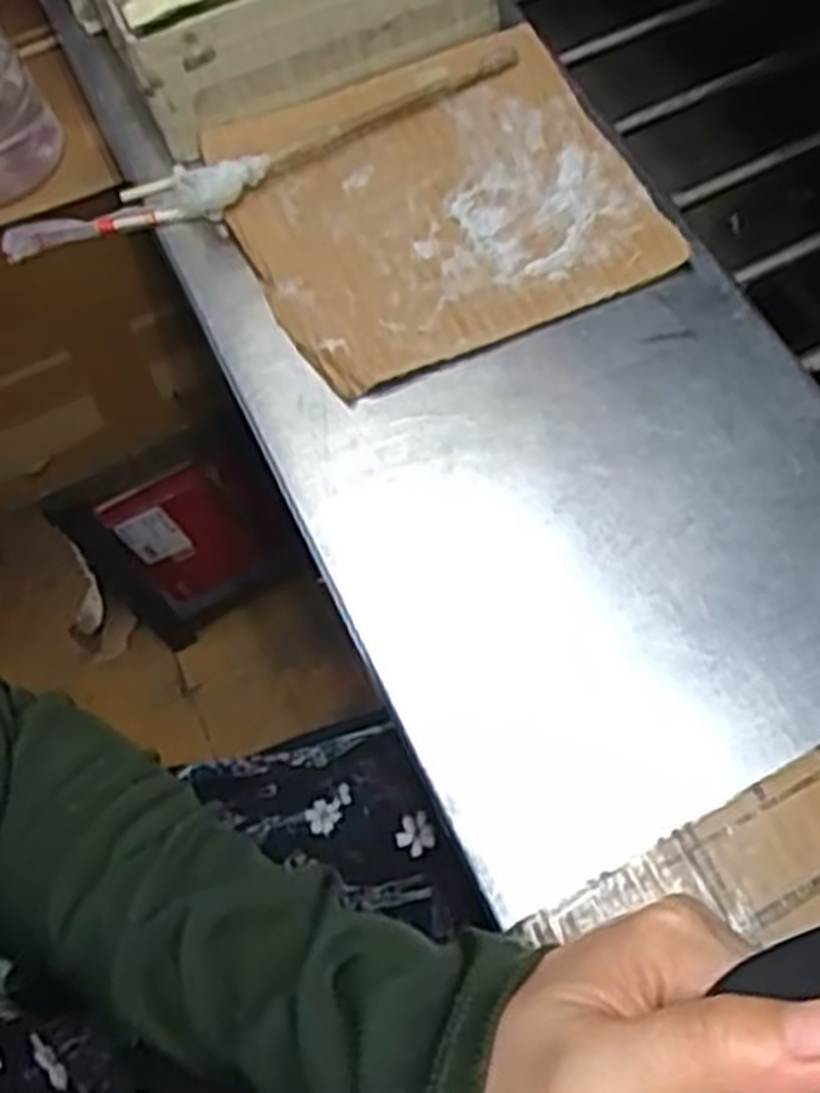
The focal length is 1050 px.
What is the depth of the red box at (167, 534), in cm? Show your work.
Endpoints: (151, 480), (218, 597)
Physical span ≈ 13.8 cm
Span in pixels = √((218 − 151)² + (597 − 480)²) = 135 px
Depth = focal length × physical span / span in pixels = 1050 × 13.8 / 135 = 107.3 cm
